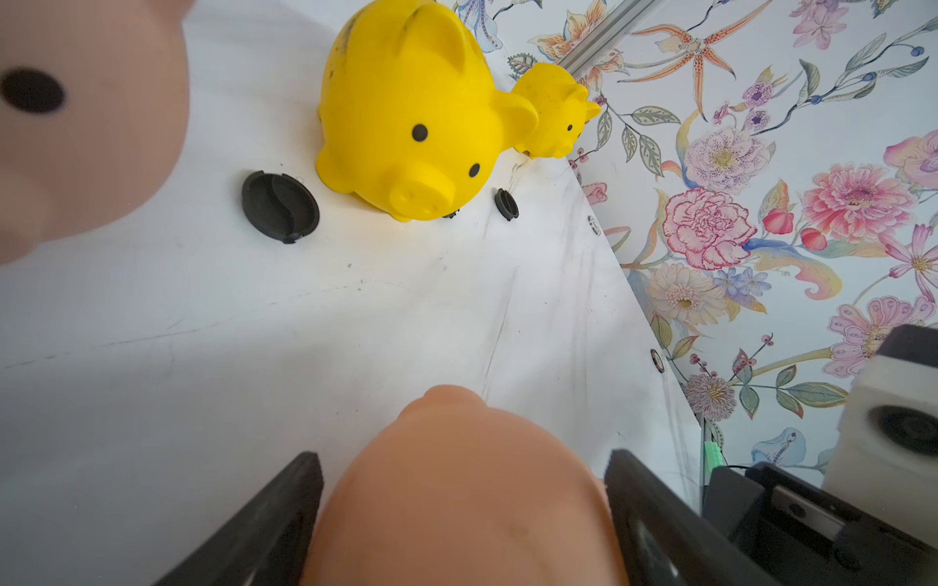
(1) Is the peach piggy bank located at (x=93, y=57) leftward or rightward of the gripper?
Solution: Left.
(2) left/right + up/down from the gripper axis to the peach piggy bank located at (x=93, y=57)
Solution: 7.0 cm left; 9.6 cm up.
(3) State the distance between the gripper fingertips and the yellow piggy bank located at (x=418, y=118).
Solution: About 13.5 cm.
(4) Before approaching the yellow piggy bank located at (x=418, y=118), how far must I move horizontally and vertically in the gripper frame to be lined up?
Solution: 2.1 cm left; 8.4 cm up.
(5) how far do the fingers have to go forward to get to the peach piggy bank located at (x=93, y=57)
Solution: About 1.1 cm.
